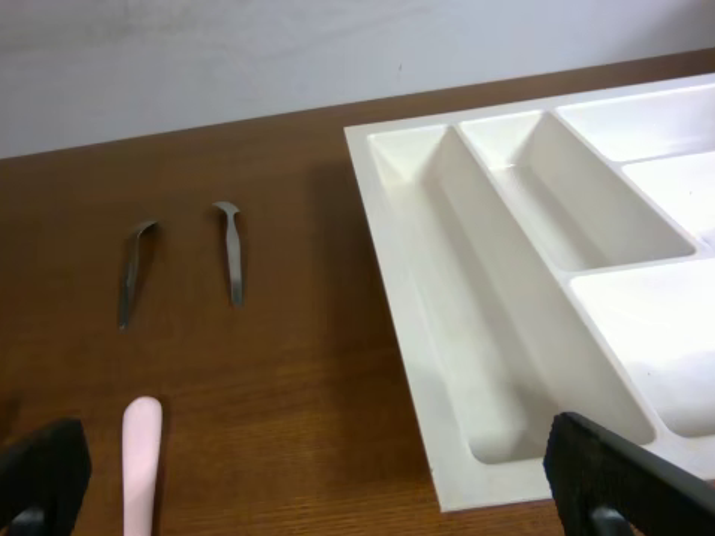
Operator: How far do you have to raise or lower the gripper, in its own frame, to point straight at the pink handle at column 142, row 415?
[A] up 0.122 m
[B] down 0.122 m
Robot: B
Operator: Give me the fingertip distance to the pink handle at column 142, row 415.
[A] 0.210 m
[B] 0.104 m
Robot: A
